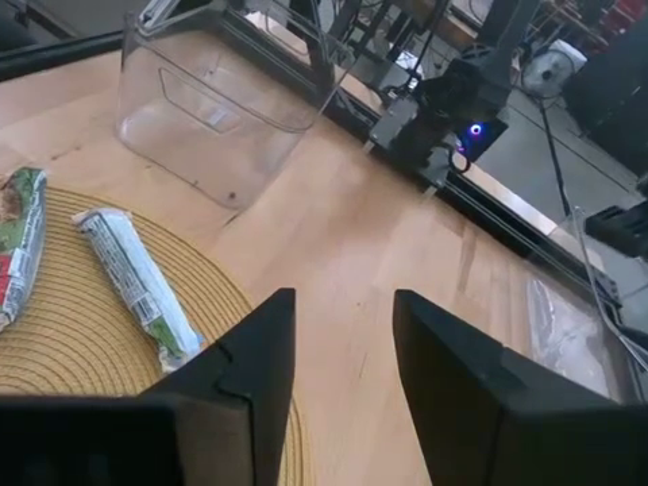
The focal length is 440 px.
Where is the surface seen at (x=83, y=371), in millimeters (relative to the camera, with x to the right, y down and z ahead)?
(-142, 76, 249)

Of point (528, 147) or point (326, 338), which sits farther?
point (528, 147)

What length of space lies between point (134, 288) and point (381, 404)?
213 mm

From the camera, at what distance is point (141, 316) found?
272 mm

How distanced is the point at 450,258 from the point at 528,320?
4.67 inches

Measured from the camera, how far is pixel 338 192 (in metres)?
0.515

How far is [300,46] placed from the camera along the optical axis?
0.640m

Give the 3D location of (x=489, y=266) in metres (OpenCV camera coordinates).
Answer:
(0.214, 0.031, 0.577)

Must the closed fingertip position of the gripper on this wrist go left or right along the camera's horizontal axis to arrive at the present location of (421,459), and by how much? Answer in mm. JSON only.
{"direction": "right", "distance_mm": 71}

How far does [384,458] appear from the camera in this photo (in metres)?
0.327

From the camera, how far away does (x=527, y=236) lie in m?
0.654

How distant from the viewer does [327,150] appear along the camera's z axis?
56.7 centimetres

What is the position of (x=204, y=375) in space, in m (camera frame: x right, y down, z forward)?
(-0.018, 0.020, 0.063)

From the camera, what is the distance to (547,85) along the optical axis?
4.817 metres

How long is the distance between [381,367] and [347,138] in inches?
13.92

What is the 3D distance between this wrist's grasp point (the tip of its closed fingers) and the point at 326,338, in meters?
0.264

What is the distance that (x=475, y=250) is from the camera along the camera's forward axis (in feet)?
1.937

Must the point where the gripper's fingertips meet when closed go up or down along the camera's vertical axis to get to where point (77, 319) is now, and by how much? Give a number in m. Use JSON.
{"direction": "down", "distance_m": 0.030}

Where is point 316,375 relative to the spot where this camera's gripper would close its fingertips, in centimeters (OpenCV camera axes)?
(-1.1, 8.6, 23.1)

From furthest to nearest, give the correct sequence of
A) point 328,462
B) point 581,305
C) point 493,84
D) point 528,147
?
1. point 528,147
2. point 581,305
3. point 493,84
4. point 328,462

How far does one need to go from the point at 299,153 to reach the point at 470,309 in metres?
0.269

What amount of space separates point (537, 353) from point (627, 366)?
0.504 feet

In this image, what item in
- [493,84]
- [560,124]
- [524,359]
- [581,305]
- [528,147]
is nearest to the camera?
[524,359]

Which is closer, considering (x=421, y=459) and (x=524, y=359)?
(x=524, y=359)

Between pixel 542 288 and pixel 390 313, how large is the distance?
29.2 centimetres

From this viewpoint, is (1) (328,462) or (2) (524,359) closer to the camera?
(2) (524,359)

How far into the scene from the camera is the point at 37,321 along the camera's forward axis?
252 mm
